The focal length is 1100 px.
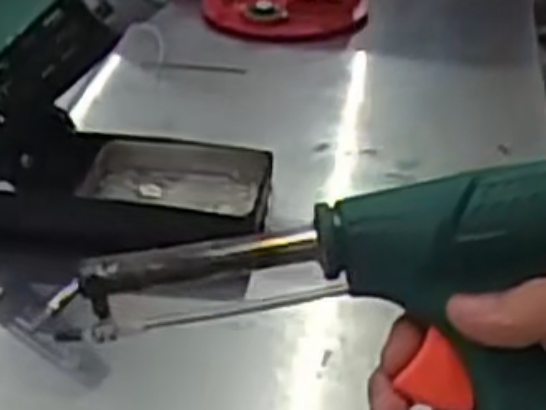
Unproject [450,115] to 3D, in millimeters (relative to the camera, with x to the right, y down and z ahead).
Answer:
(162, -82, 1044)

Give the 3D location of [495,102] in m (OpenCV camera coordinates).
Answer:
(0.210, -0.097, 1.081)

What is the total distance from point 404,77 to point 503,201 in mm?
577

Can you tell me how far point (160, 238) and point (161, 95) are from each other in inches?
10.28

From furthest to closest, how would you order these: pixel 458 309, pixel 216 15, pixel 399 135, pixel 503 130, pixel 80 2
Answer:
pixel 503 130
pixel 399 135
pixel 216 15
pixel 80 2
pixel 458 309

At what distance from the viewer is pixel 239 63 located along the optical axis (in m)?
0.826

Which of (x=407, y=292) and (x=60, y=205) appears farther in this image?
(x=60, y=205)

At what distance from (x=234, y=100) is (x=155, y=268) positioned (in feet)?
1.613

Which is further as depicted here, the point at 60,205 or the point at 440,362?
the point at 60,205

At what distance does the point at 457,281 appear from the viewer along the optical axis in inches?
14.63

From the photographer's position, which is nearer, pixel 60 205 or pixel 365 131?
pixel 60 205

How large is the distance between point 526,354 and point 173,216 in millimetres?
243

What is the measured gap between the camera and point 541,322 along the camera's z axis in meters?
0.351

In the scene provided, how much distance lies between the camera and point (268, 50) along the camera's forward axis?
2.790ft

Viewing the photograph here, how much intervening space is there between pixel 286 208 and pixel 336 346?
0.192 metres

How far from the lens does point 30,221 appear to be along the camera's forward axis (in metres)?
0.567

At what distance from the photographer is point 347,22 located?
0.817m

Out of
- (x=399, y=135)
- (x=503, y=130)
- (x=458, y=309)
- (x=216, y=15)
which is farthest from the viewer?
(x=503, y=130)

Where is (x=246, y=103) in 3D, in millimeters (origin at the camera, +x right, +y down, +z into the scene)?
(-22, -80, 880)

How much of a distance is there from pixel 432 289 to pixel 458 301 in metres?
0.018

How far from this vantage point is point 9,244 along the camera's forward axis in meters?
0.572

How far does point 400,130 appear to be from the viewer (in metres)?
1.005

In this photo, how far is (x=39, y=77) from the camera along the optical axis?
56.3 centimetres
